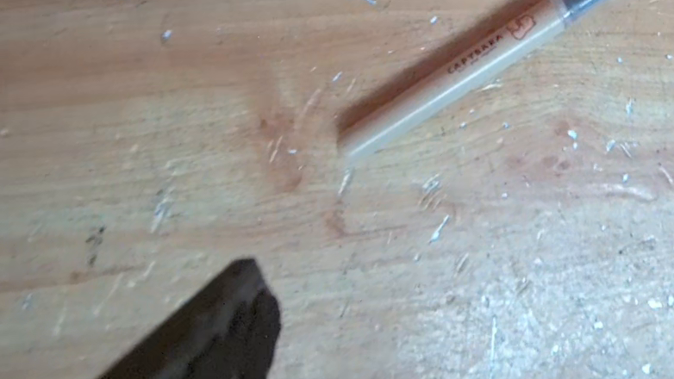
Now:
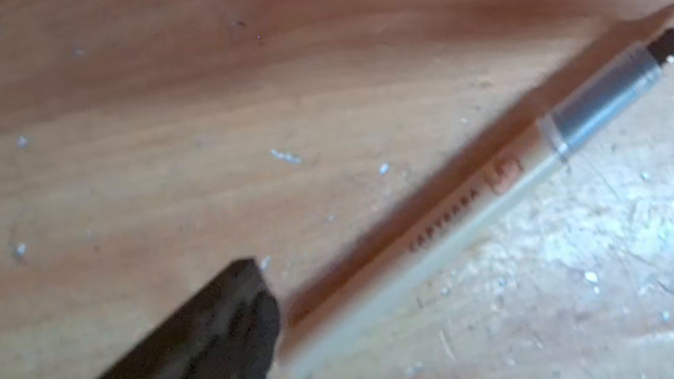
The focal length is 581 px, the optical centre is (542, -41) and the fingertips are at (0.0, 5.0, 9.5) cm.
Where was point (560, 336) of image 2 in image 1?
[544, 179]
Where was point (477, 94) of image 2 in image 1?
out of view
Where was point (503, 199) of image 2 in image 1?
[521, 45]
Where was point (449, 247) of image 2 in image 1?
[478, 77]
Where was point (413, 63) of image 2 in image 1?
out of view
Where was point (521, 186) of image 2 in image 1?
[535, 37]
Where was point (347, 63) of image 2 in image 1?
out of view
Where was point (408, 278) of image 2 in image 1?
[443, 97]
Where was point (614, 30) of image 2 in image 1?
out of view
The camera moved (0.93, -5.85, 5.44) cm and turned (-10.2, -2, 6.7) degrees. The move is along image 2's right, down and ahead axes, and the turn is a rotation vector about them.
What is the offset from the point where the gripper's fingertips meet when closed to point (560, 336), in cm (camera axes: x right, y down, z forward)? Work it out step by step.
In image 1: (544, 179)
Lens distortion: small
Corrected for the turn = (544, 179) rotated by (10.2, 2, -6.7) degrees = (582, 65)
Parallax in y = 65 - 336 = -271 px
Pixels from centre = 65 - (-41) = 106 px
Depth = (focal length × move down - pixels from centre × move ahead) / parallax = (581 × (-5.85) - 106 × 5.44) / (-271) = (-3398.85 - 576.64) / (-271) = -3975.49 / (-271) = 14.7 cm
Right of the camera ≈ 0.5 cm
Down from the camera ≈ 8.9 cm
Offset = (right, down, depth) - fingertips = (0.5, 8.9, 14.7) - (0.0, 5.0, 9.5) = (0.5, 3.9, 5.2) cm
Is that point where the fingertips would close? no
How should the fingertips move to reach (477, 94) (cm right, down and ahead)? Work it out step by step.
In image 1: out of view, so can't triangulate
Depth ≈ 13.8 cm
Right of the camera ≈ -1.6 cm
Down from the camera ≈ 3.0 cm
Offset = (right, down, depth) - fingertips = (-1.6, 3.0, 13.8) - (0.0, 5.0, 9.5) = (-1.6, -2.0, 4.3) cm
Is that point where the fingertips would close? no
